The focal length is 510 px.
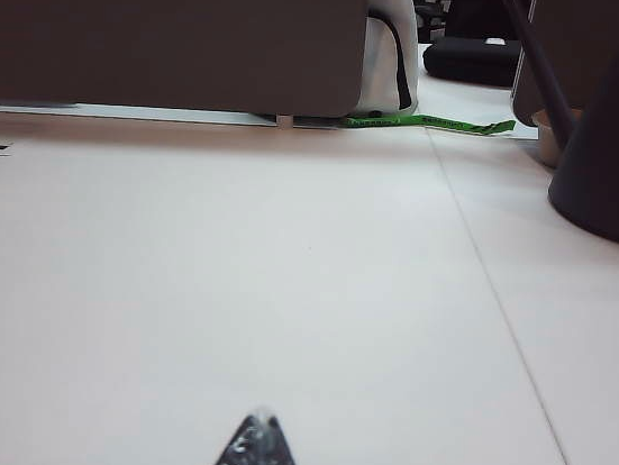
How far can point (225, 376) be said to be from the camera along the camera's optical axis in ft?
1.01

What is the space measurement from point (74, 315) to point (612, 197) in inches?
17.75

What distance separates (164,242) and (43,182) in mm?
186

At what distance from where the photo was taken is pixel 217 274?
0.40m

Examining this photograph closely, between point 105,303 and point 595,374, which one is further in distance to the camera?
point 105,303

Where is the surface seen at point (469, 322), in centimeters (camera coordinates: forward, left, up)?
(35.9, -11.1, -6.3)

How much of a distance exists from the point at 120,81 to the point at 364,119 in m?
0.34

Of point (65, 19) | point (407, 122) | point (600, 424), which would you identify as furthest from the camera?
point (407, 122)

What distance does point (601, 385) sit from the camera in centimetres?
31.3

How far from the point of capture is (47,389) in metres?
0.29

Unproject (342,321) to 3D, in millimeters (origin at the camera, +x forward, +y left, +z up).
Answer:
(355, -23, -62)

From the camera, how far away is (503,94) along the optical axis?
35.41 inches

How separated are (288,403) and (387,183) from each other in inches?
12.62

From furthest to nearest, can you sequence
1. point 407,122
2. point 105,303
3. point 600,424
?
1. point 407,122
2. point 105,303
3. point 600,424

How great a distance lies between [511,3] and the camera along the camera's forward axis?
23.00 inches

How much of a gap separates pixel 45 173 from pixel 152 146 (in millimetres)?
127

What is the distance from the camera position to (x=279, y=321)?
35.2 cm

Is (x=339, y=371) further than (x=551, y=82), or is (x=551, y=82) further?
(x=551, y=82)

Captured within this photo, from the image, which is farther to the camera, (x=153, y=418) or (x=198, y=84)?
(x=198, y=84)

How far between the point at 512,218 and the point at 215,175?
311 millimetres

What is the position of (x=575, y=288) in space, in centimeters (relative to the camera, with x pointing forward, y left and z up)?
(40.0, -20.6, -4.3)

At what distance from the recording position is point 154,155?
60.4 centimetres

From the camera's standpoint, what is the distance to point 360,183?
555 mm
